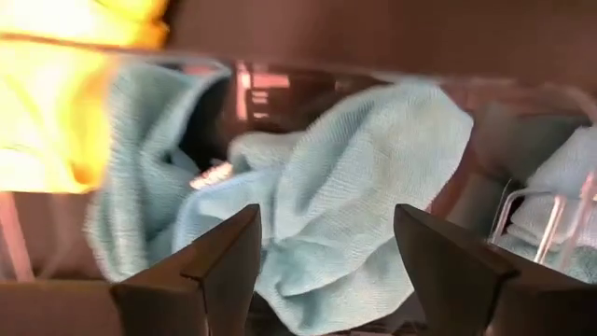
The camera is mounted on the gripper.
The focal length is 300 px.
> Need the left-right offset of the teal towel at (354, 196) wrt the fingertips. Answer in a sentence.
I need to move sideways to line up with the teal towel at (354, 196), and the move is 1.8 cm to the right.
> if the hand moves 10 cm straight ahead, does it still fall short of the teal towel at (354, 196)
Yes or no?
no
